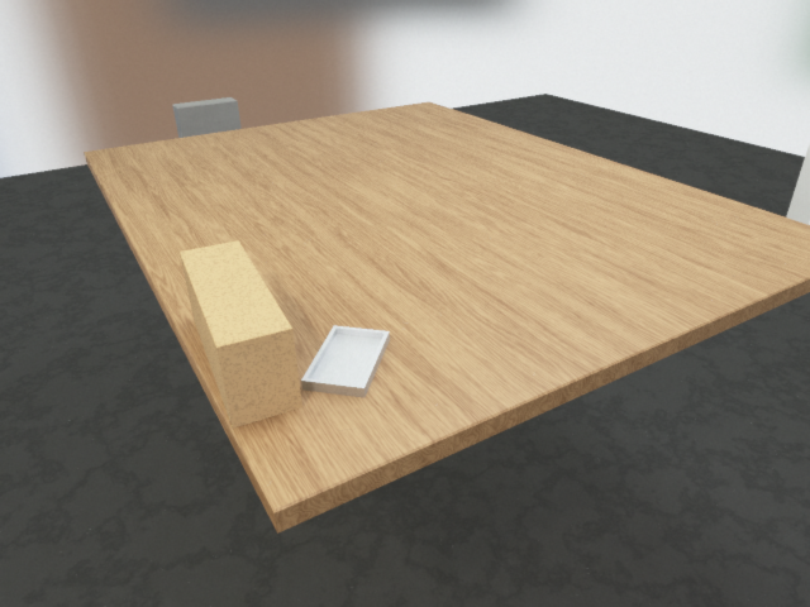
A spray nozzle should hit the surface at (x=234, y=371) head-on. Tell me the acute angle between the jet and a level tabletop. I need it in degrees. roughly 0°
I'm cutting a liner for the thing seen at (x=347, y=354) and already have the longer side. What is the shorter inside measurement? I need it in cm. roughly 6 cm
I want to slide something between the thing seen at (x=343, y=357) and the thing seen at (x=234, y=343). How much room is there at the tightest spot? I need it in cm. roughly 1 cm
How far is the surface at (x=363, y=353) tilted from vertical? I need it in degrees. roughly 90°
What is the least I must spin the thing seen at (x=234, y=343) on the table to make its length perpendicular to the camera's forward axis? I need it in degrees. roughly 64°
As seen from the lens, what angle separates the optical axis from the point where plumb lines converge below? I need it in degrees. roughly 60°
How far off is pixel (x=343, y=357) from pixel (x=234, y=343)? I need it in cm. roughly 17 cm
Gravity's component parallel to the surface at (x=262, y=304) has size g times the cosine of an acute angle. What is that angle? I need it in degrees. roughly 90°
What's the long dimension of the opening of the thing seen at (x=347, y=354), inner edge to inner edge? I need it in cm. roughly 11 cm
